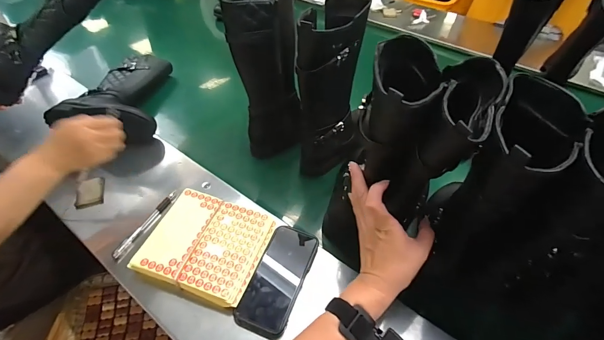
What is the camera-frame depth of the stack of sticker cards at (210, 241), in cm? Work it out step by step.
Edge pixels: (157, 224), (257, 266)
Actual size across the line of sight ≈ 17.8 cm
Apparent size = √((257 - 157)² + (266 - 224)²) = 108 px
Focal length ≈ 310 px
Distance from the camera = focal length × actual size / apparent size = 310 × 17.8 / 108 = 51.1 cm
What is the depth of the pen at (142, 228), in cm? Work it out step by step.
Edge pixels: (176, 191), (113, 259)
Actual size across the line of sight ≈ 16.5 cm
Apparent size = √((176 - 113)² + (259 - 191)²) = 93 px
Distance from the camera = focal length × actual size / apparent size = 310 × 16.5 / 93 = 55.0 cm
